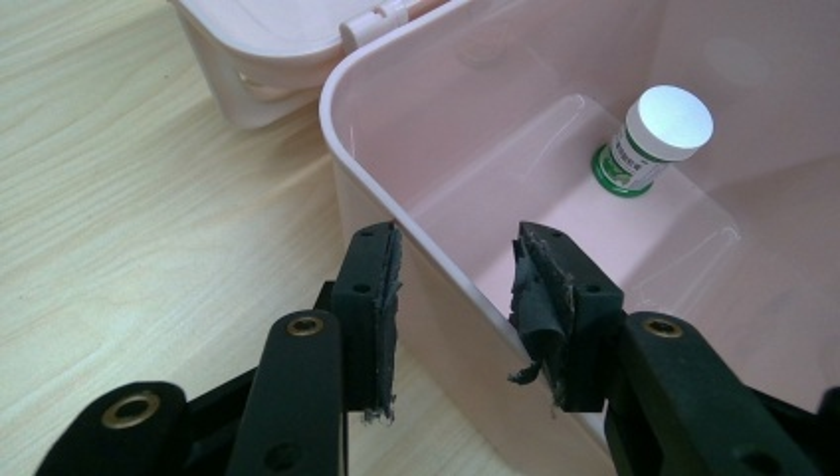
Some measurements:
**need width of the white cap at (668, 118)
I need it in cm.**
around 3.8 cm

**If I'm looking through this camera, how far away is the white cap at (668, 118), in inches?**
around 8.6 in

